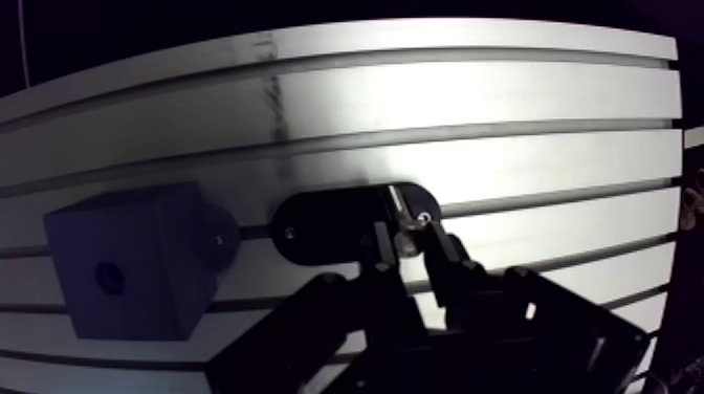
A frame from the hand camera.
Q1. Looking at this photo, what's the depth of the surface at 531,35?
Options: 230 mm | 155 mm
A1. 230 mm

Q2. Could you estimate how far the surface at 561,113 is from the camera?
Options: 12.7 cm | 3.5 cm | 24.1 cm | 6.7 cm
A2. 24.1 cm

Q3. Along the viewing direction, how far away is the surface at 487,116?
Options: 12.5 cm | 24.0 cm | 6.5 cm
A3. 24.0 cm

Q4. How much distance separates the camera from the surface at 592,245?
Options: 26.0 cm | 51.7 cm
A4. 26.0 cm

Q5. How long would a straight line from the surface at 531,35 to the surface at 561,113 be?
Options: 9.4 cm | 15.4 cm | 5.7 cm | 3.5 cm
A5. 5.7 cm

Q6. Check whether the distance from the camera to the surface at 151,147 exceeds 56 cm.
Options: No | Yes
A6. No

